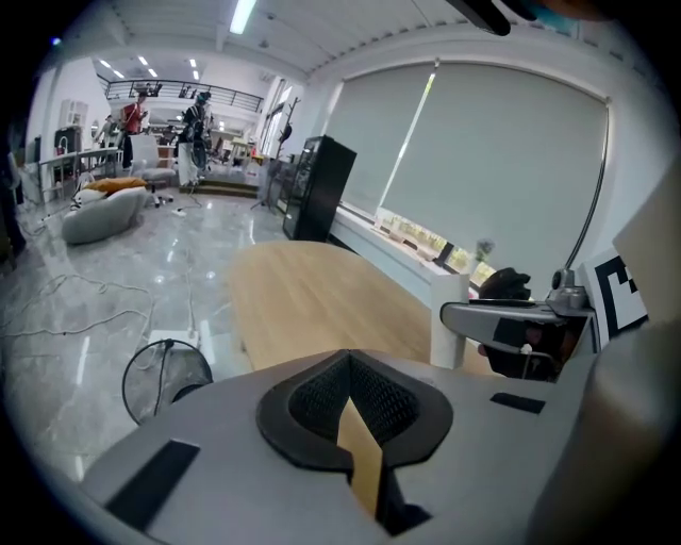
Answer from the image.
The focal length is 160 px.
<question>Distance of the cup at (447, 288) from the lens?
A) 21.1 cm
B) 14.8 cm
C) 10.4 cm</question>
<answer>B</answer>
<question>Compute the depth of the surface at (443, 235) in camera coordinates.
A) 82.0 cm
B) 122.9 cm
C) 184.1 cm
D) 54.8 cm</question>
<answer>B</answer>
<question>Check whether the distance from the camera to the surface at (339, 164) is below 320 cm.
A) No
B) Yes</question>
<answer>B</answer>
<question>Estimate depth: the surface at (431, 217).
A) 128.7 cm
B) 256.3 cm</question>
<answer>A</answer>
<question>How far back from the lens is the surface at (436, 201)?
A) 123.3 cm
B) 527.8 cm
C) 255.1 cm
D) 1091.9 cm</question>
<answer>A</answer>
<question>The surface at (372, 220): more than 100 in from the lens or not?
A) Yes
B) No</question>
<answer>B</answer>
